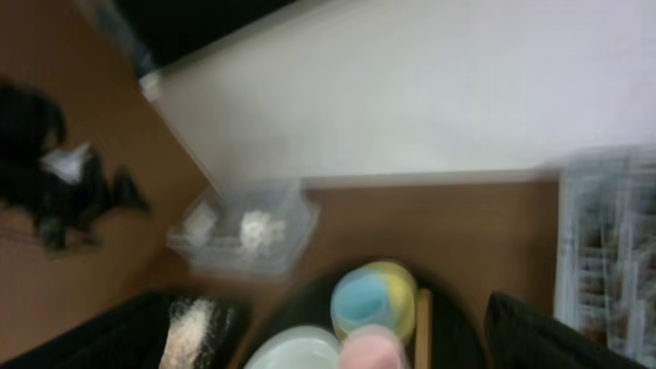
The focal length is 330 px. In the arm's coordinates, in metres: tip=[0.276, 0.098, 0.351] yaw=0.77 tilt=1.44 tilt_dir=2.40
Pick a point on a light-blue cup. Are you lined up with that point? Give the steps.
Light-blue cup: pixel (361, 308)
Spot straight below the gripper: below the picture
Offset right in the picture ≈ -0.078 m
Offset up in the picture ≈ 0.211 m
Picture right, in the arm's axes = (cos(yaw), sin(yaw)) = (cos(0.77), sin(0.77)) = (0.718, 0.696)
Picture up, in the arm's axes = (-sin(yaw), cos(yaw)) = (-0.696, 0.718)
Move = offset right × picture right + offset up × picture up = -0.078 × (0.718, 0.696) + 0.211 × (-0.696, 0.718) = (-0.203, 0.097) m
Target = tip + move = (0.276, 0.098) + (-0.203, 0.097) = (0.073, 0.195) m
Length of the move = √((-0.203)² + 0.097²) = 0.225 m
Lined up (within 0.02 m)? 0.225 ≥ 0.02, so no
